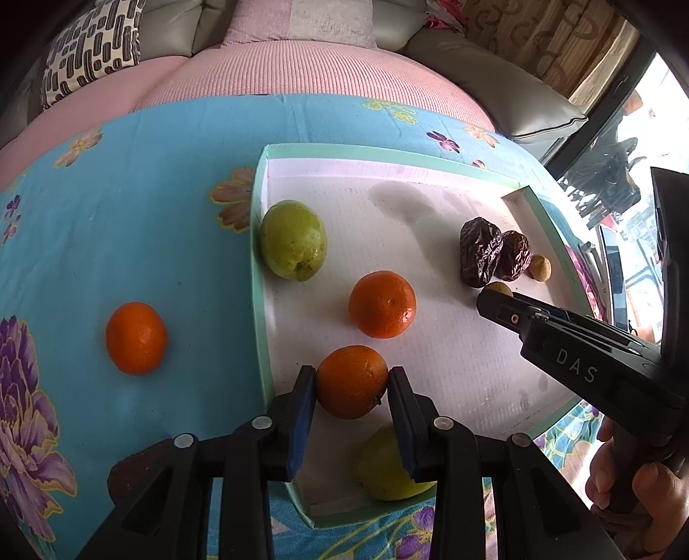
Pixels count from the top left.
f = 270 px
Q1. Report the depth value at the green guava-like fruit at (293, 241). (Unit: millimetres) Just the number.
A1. 123

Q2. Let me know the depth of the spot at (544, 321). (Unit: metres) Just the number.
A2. 0.086

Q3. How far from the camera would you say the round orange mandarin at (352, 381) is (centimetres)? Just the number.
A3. 10.5

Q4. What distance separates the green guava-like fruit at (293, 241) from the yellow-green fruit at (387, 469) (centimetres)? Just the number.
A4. 11.2

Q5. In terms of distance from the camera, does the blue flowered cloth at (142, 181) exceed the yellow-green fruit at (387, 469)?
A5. Yes.

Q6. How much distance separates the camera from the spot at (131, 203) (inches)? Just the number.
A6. 5.8

